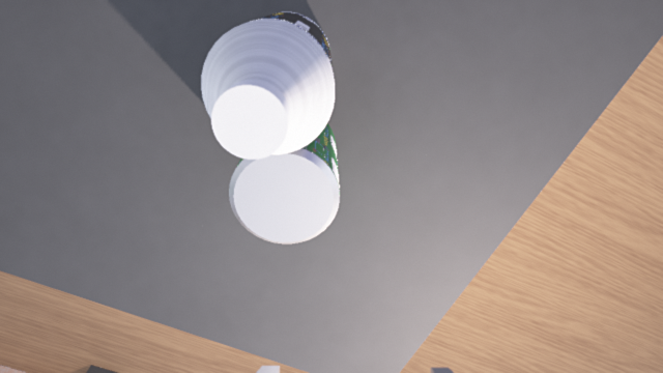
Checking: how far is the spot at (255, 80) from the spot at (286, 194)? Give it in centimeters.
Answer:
11.3
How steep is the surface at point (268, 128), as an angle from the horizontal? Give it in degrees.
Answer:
0
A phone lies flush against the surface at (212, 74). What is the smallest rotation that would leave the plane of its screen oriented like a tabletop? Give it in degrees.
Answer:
60
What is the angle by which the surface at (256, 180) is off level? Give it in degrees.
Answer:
0
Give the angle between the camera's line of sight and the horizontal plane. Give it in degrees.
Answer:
65
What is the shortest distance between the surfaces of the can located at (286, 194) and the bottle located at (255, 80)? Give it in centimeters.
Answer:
0.4
